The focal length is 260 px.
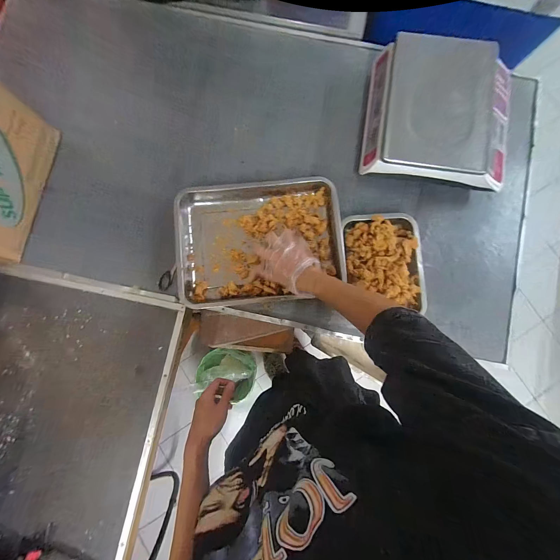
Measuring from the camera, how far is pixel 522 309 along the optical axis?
1.429 metres

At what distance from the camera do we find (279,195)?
0.670 meters

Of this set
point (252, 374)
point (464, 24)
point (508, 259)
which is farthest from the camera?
point (252, 374)

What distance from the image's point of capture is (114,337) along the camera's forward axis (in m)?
0.650

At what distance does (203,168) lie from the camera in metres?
0.685

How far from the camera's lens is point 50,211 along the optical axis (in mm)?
650

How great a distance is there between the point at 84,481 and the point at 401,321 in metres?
0.802

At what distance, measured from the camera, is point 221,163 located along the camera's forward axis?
69.0 cm

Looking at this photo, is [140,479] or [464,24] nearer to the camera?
[140,479]

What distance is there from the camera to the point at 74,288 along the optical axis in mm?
647

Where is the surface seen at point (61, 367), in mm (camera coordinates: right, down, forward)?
(-540, 215, 647)

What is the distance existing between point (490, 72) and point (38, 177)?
1093 millimetres

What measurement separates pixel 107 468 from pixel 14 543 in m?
0.246

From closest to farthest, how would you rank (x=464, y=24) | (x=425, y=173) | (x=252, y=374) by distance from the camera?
1. (x=425, y=173)
2. (x=464, y=24)
3. (x=252, y=374)

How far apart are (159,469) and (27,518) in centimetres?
38.4

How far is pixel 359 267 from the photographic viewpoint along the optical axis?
2.053 feet

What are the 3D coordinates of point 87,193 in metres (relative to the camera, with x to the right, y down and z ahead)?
(-0.478, -0.215, 0.651)

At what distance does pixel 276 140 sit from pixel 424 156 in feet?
1.188

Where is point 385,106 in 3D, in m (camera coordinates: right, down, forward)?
(0.244, -0.401, 0.607)

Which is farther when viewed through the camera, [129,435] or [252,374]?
[252,374]

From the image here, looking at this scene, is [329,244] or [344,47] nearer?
[329,244]

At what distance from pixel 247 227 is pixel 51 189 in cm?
50.7

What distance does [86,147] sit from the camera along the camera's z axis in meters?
0.665
